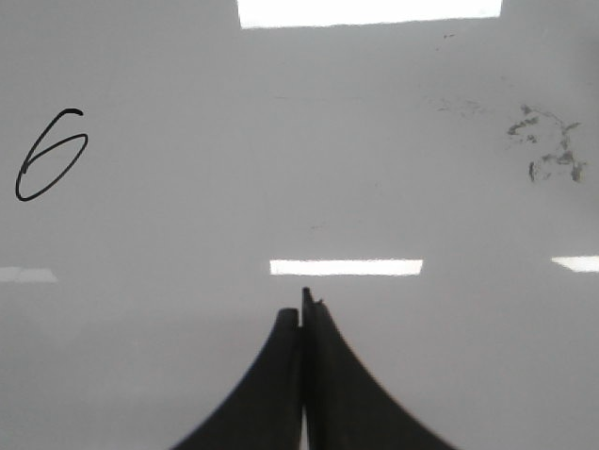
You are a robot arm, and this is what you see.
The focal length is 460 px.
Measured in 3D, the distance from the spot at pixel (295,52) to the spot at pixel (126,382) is 25.9 centimeters.
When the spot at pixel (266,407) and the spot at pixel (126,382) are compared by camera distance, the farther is the spot at pixel (126,382).
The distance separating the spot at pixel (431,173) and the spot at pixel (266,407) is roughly 28.0 centimeters.
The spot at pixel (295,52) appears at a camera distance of 33.4 centimeters.
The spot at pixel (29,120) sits 33.4 centimeters from the camera.
